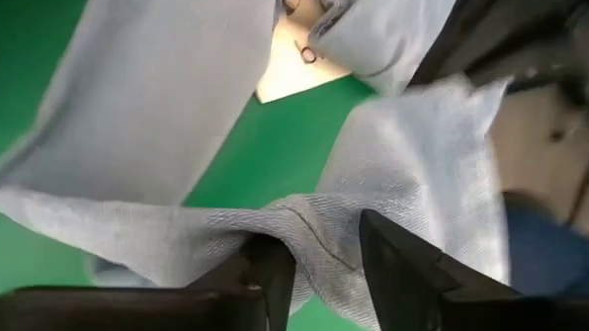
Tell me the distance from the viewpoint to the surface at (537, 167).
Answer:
190.6 centimeters
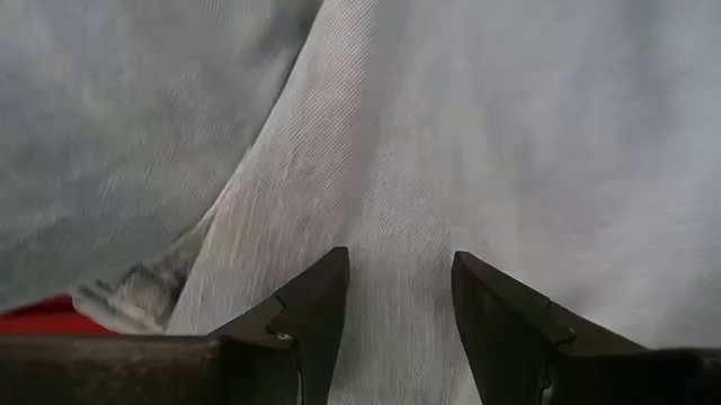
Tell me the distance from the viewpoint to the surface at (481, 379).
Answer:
8.6 centimeters
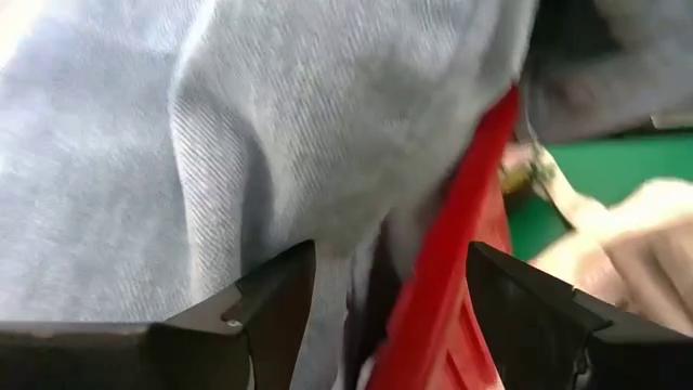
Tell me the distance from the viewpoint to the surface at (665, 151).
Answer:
39.1 centimeters
